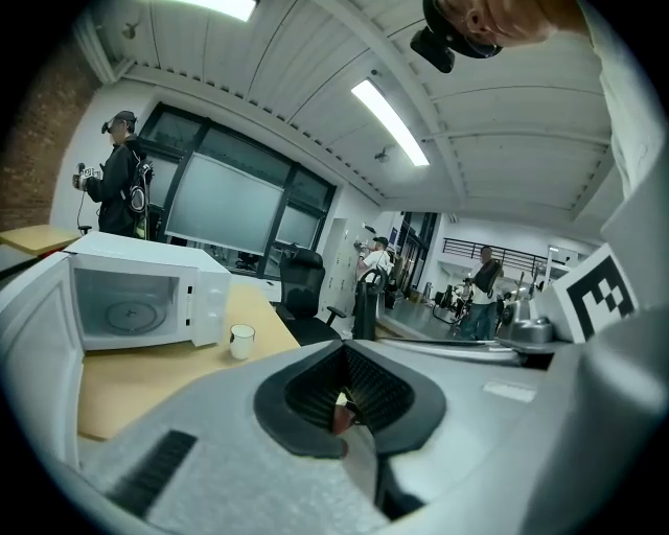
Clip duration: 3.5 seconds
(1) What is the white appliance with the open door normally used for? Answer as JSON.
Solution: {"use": "heating food"}
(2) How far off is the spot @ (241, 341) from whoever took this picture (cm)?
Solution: ~39cm
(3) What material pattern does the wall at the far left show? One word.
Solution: Brick
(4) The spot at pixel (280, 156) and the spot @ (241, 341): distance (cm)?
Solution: ~299cm
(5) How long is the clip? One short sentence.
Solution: The clip is 3.5 seconds long.
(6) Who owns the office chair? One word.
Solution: Unknown
